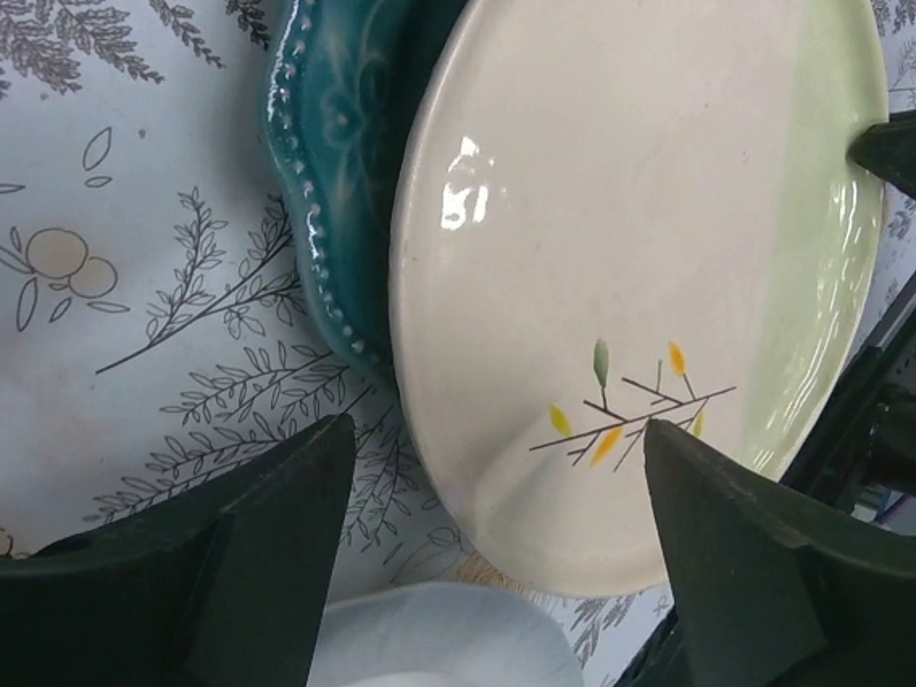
Distance from the fingertips to the teal plate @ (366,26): 9.1 centimeters.
